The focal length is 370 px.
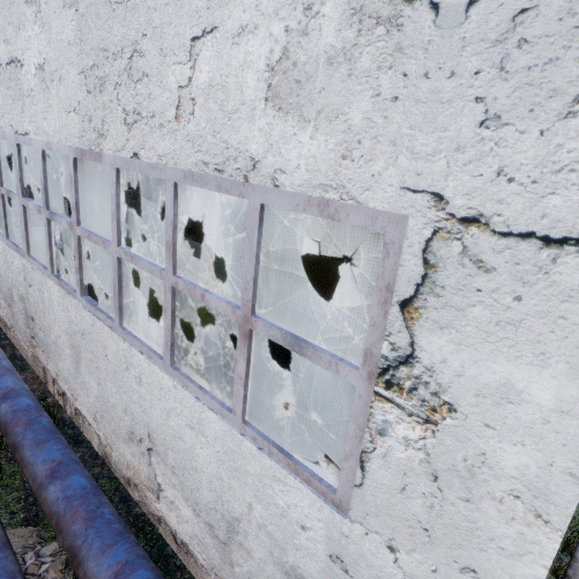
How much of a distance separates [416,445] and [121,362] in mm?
4360

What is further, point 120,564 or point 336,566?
point 120,564

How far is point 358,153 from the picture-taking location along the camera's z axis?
7.76 feet

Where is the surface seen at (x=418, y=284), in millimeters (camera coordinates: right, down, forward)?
(808, -37, 2307)

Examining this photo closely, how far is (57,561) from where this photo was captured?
5187 millimetres

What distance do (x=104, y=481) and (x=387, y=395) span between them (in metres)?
5.76

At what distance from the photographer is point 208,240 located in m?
11.8

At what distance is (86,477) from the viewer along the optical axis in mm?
4934

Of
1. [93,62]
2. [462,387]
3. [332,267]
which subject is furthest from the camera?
[332,267]

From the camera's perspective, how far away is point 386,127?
7.25ft

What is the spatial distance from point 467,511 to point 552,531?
0.45 meters

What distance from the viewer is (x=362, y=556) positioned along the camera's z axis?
3124 mm

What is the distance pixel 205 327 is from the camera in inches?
233

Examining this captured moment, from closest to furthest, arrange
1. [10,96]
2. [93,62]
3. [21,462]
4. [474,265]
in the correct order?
[474,265] < [93,62] < [21,462] < [10,96]

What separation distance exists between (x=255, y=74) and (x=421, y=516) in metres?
3.44

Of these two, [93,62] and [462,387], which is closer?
[462,387]

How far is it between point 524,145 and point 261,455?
334 cm

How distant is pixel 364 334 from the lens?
1026 centimetres

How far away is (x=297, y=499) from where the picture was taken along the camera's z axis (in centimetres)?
351

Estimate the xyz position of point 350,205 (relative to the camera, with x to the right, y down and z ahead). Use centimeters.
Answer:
(43, -59, 253)

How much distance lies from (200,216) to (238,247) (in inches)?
80.0

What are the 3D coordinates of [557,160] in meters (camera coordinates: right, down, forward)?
(1.28, -0.62, 1.72)

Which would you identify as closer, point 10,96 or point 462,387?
point 462,387
